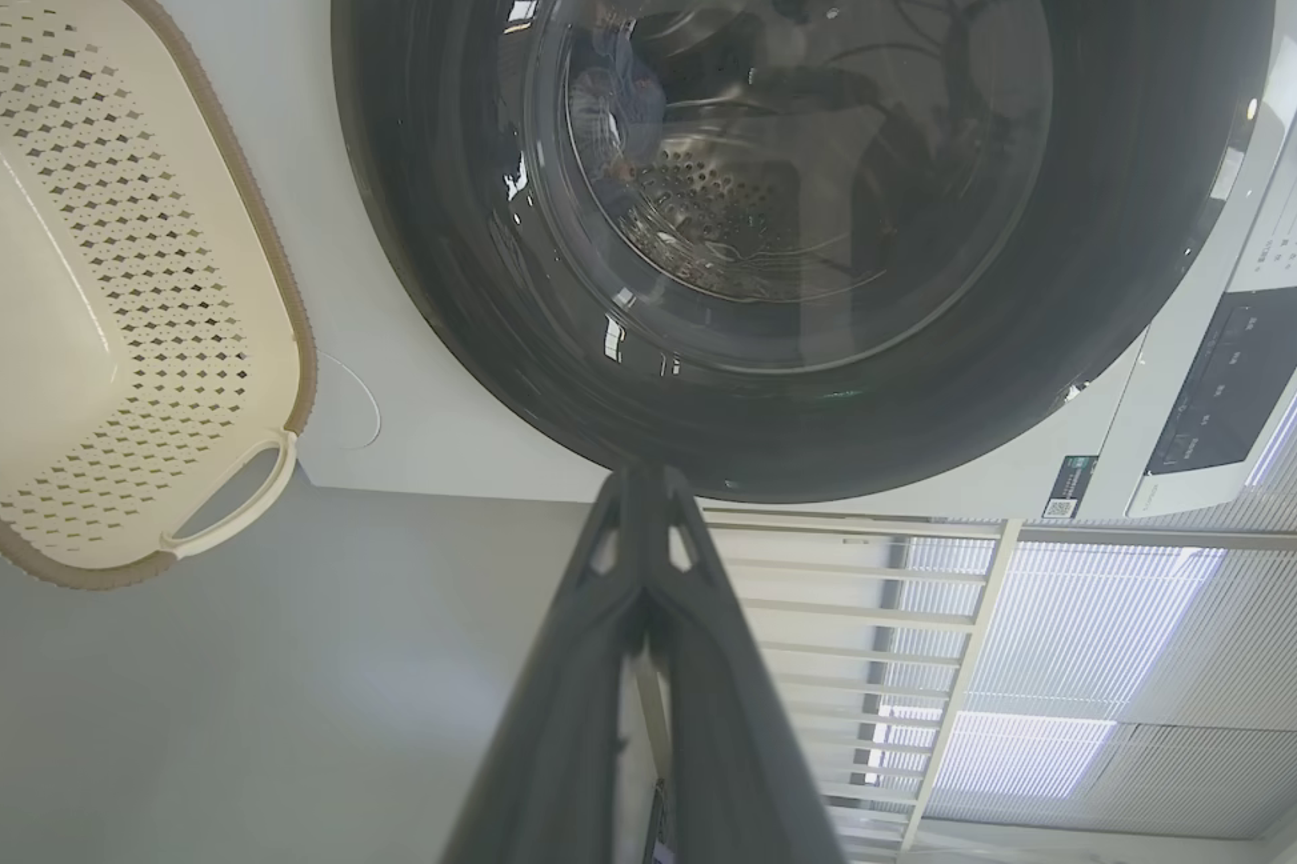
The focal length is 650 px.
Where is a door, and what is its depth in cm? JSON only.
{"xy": [449, 252], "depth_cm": 39.0}
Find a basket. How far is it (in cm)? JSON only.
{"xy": [11, 306], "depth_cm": 38.4}
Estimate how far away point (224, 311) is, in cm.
43.9
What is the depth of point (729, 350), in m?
0.44
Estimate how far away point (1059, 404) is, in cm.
38.1
